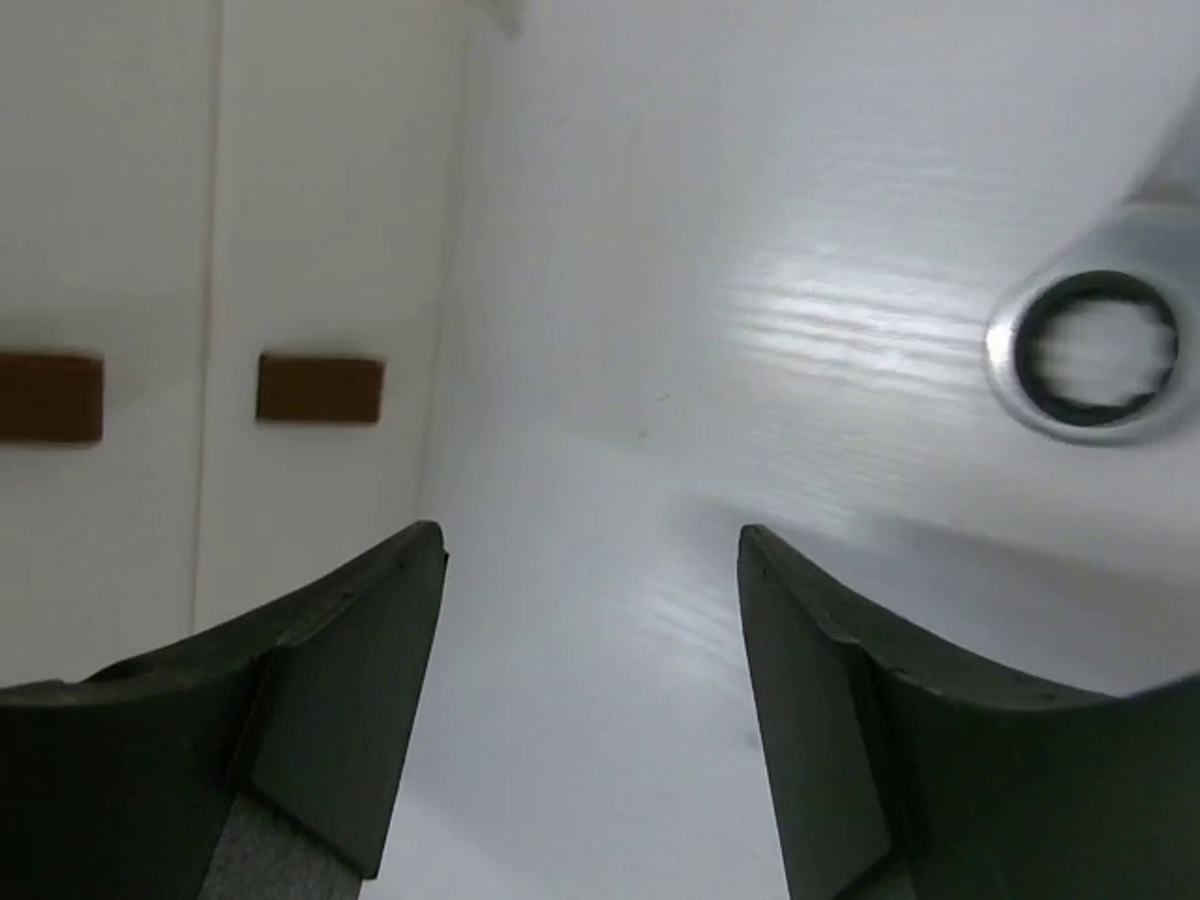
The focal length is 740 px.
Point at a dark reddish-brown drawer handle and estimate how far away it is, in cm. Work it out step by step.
Location: (51, 392)
Opposite edges: (52, 353), (52, 443)
Size in pixels = 443 − 353 = 90 px
Physical size ≈ 2.1 cm
Depth = focal length × physical size ÷ size in pixels = 740 × 2.1 ÷ 90 = 17.3 cm
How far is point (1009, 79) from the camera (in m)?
0.15
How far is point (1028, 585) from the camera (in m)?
0.15
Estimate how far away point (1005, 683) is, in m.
0.07
